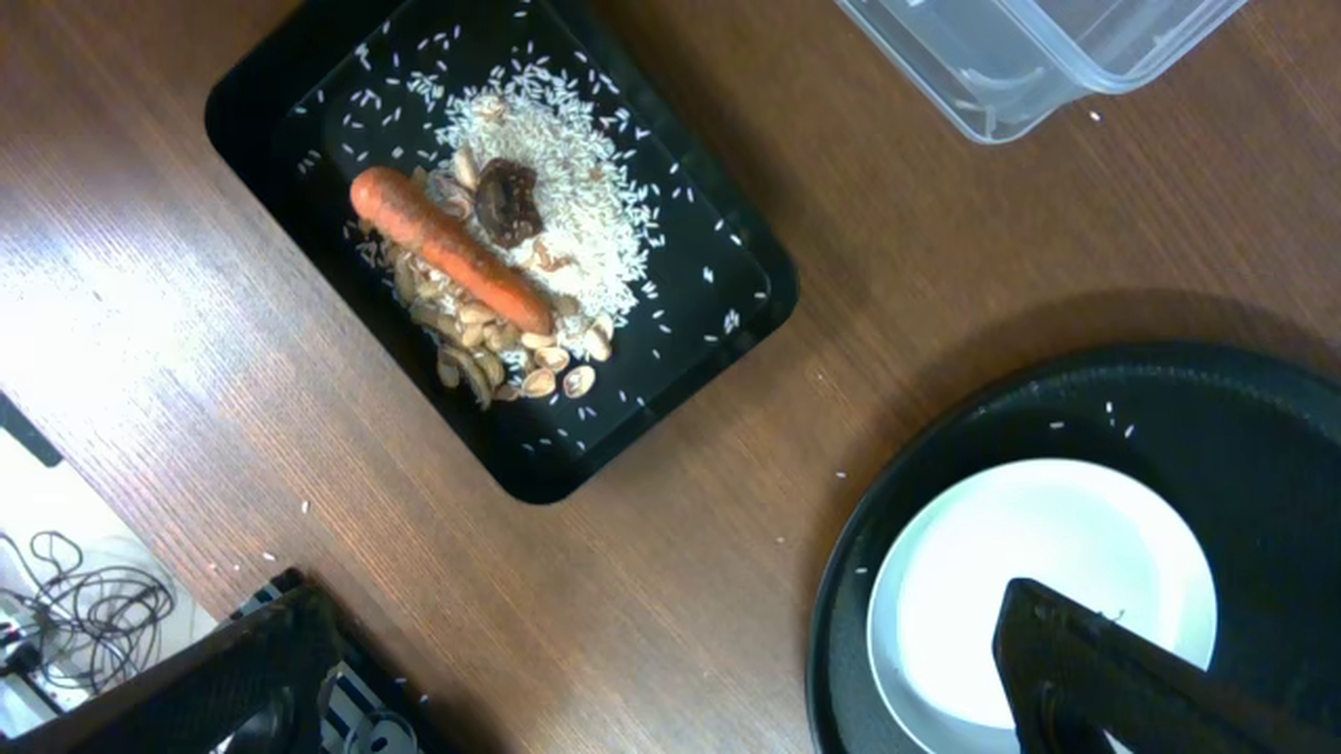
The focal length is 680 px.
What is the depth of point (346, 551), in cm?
39.6
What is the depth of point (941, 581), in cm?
38.3
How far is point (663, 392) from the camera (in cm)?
37.9
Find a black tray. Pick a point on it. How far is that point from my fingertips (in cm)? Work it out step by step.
Where the fingertips would meet: pixel (666, 619), depth: about 9.5 cm
Black tray: pixel (277, 107), depth: about 36.4 cm
Ahead = object depth - fingertip depth = 36.4 - 9.5 = 26.9 cm
Right of the fingertips: about -21.2 cm
Down from the fingertips: about -18.0 cm
Straight-line distance = sqrt(ahead^2 + right^2 + down^2) = sqrt(26.9^2 + (-21.2)^2 + (-18.0)^2) = 38.7 cm
